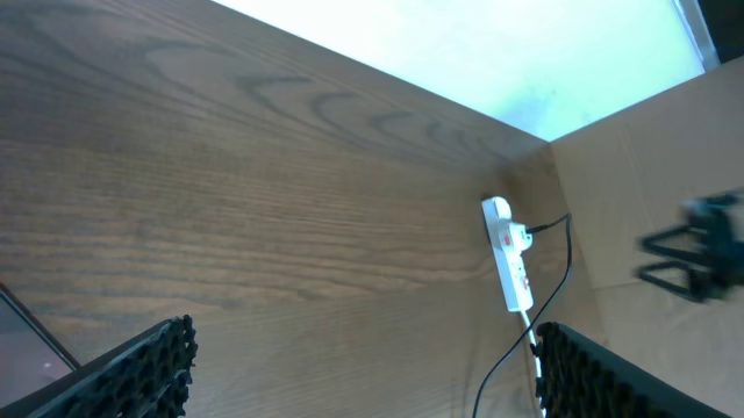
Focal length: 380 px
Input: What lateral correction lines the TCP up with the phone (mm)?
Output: left: 220 millimeters
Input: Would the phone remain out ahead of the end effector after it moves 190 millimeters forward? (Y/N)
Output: N
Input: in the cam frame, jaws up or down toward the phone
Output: down
